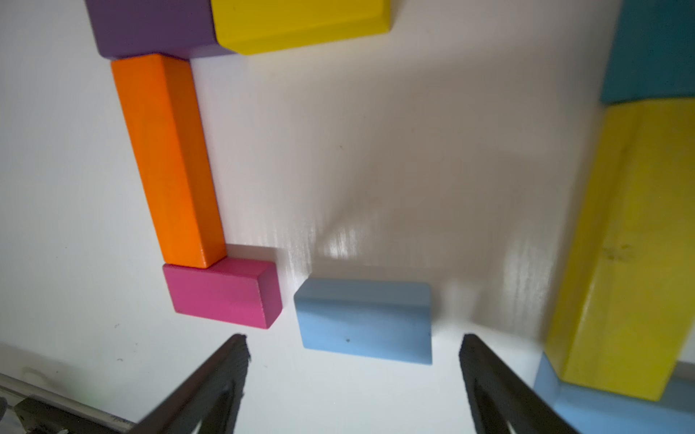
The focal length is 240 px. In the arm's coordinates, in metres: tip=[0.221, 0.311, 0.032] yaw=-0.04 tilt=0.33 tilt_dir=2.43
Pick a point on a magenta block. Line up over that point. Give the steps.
Magenta block: at (222, 293)
Where the gripper would land: (358, 332)
Gap right in the image: about -0.072 m
Gap up in the image: about 0.004 m
Image right, in the arm's axes = (cos(yaw), sin(yaw)) = (cos(-0.04), sin(-0.04)) = (0.999, -0.040)
Image up, in the arm's axes = (-sin(yaw), cos(yaw)) = (0.040, 0.999)
Move = gap right * image right + gap up * image up = -0.072 * (0.999, -0.040) + 0.004 * (0.040, 0.999) = (-0.072, 0.007) m
Target = tip + move = (0.221, 0.311) + (-0.072, 0.007) = (0.149, 0.318) m
Length of the move = sqrt((-0.072)^2 + 0.007^2) = 0.072 m
Lined up to begin with (within 0.02 m)? 0.072 >= 0.02, so no
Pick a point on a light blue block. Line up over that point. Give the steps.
Light blue block: at (364, 323)
Where the gripper would land: (358, 332)
Gap right in the image: about 0.002 m
Gap up in the image: about 0.005 m
Image right, in the arm's axes = (cos(yaw), sin(yaw)) = (cos(-0.04), sin(-0.04)) = (0.999, -0.040)
Image up, in the arm's axes = (-sin(yaw), cos(yaw)) = (0.040, 0.999)
Move = gap right * image right + gap up * image up = 0.002 * (0.999, -0.040) + 0.005 * (0.040, 0.999) = (0.002, 0.005) m
Target = tip + move = (0.221, 0.311) + (0.002, 0.005) = (0.223, 0.316) m
Length of the move = sqrt(0.002^2 + 0.005^2) = 0.005 m
Lined up to begin with (within 0.02 m)? 0.005 < 0.02, so yes
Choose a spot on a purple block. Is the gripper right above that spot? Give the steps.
Purple block: at (151, 26)
Where the gripper would land: (358, 332)
Gap right in the image: about -0.086 m
Gap up in the image: about 0.115 m
Image right, in the arm's axes = (cos(yaw), sin(yaw)) = (cos(-0.04), sin(-0.04)) = (0.999, -0.040)
Image up, in the arm's axes = (-sin(yaw), cos(yaw)) = (0.040, 0.999)
Move = gap right * image right + gap up * image up = -0.086 * (0.999, -0.040) + 0.115 * (0.040, 0.999) = (-0.081, 0.118) m
Target = tip + move = (0.221, 0.311) + (-0.081, 0.118) = (0.140, 0.429) m
Length of the move = sqrt((-0.081)^2 + 0.118^2) = 0.143 m
Lined up (within 0.02 m)? 0.143 >= 0.02, so no
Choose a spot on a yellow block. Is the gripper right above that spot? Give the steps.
Yellow block: at (300, 22)
Where the gripper would land: (358, 332)
Gap right in the image: about -0.021 m
Gap up in the image: about 0.110 m
Image right, in the arm's axes = (cos(yaw), sin(yaw)) = (cos(-0.04), sin(-0.04)) = (0.999, -0.040)
Image up, in the arm's axes = (-sin(yaw), cos(yaw)) = (0.040, 0.999)
Move = gap right * image right + gap up * image up = -0.021 * (0.999, -0.040) + 0.110 * (0.040, 0.999) = (-0.017, 0.111) m
Target = tip + move = (0.221, 0.311) + (-0.017, 0.111) = (0.204, 0.422) m
Length of the move = sqrt((-0.017)^2 + 0.111^2) = 0.112 m
Lined up (within 0.02 m)? 0.112 >= 0.02, so no
